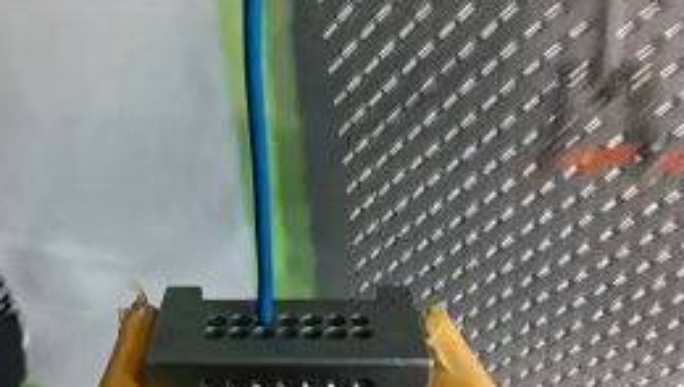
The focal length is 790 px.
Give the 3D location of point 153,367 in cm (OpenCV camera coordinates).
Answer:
(-2.9, 2.7, 12.0)

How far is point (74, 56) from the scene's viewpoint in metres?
0.479

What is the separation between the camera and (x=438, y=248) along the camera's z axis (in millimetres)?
482

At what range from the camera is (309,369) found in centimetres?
12.1

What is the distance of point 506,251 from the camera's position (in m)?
0.469

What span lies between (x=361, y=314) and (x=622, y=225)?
1.108ft

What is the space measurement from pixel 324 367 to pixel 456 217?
13.82 inches

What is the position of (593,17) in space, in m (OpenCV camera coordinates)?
(0.114, -0.080, 0.378)

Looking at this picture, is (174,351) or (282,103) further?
(282,103)

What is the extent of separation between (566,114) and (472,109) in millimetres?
46

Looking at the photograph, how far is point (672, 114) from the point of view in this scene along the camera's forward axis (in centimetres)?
39.5

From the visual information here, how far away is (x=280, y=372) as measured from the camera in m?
0.121

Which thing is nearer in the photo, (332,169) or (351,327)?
(351,327)

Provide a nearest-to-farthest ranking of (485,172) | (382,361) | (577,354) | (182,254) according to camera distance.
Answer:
(382,361)
(485,172)
(577,354)
(182,254)

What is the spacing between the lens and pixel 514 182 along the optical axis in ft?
1.448

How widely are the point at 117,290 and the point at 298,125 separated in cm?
24.6

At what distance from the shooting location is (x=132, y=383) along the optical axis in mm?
123

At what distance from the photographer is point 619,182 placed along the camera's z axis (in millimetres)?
424

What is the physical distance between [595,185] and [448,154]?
3.07 inches

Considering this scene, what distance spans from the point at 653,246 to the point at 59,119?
0.371m

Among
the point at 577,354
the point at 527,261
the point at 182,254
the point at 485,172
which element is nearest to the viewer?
the point at 485,172

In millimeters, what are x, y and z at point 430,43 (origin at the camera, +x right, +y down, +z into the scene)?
(44, -75, 407)

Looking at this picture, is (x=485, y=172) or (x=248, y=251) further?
(x=248, y=251)
